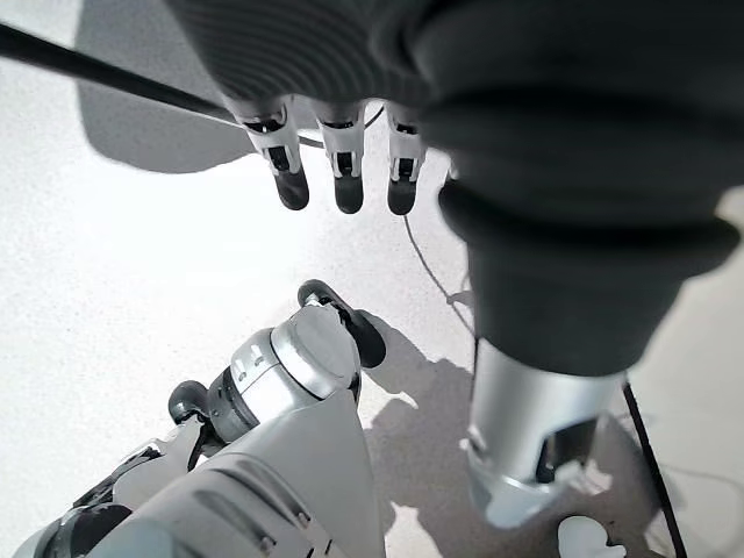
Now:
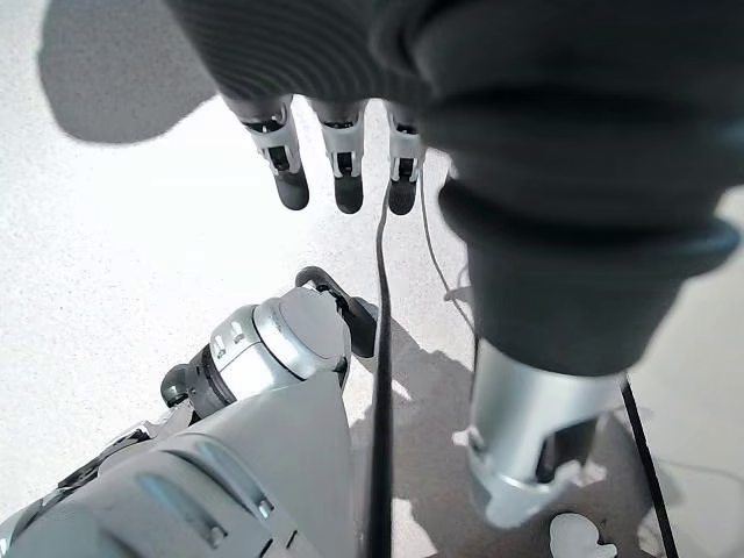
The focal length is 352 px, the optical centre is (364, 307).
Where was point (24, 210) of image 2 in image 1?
[31, 235]
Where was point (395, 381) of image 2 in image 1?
[400, 391]
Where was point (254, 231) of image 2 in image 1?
[256, 248]
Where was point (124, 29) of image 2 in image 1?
[126, 58]
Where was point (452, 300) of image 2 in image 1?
[452, 305]
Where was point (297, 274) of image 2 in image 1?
[299, 288]
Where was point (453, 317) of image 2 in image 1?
[454, 324]
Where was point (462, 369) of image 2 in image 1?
[466, 376]
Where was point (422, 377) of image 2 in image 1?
[426, 385]
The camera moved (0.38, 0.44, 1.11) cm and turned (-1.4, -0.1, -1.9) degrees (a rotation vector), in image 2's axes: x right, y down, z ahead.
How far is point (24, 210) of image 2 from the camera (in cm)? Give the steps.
In image 1: (31, 235)
Lens distortion: too large to triangulate
Estimated depth ≈ 59.3 cm
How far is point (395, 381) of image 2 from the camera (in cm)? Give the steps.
In image 1: (400, 391)
Lens distortion: small
With the camera's turn undone = (400, 391) rotated by (1.4, 0.1, 1.9) degrees = (398, 383)
Shift in x = 398 − 395 = 3 px, too small to triangulate
Estimated depth ≈ 64.7 cm
